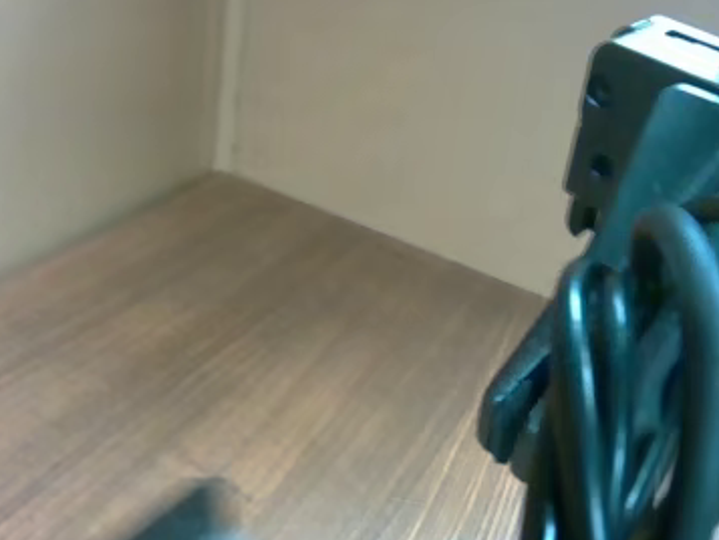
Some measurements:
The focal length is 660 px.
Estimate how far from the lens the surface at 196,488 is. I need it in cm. 54.8 centimeters
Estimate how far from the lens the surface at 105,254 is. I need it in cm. 80.3 centimeters
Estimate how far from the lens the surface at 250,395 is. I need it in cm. 65.0 centimeters
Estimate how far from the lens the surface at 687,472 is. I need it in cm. 7.3 centimeters
